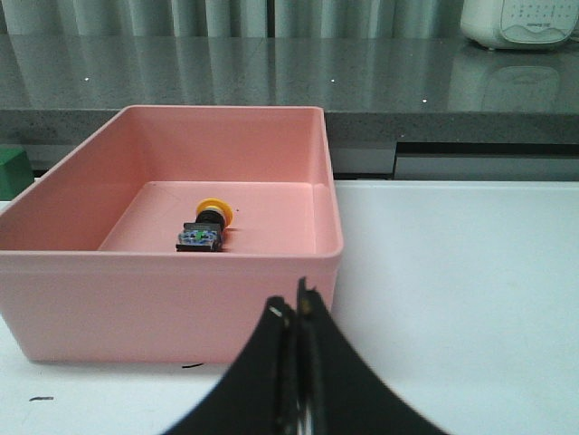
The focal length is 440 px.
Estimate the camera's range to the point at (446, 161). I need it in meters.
0.592 m
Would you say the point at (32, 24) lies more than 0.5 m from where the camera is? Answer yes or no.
Yes
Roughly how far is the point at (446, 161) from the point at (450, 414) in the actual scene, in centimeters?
37.3 cm
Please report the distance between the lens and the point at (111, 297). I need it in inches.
11.4 in
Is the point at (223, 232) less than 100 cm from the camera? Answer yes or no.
Yes
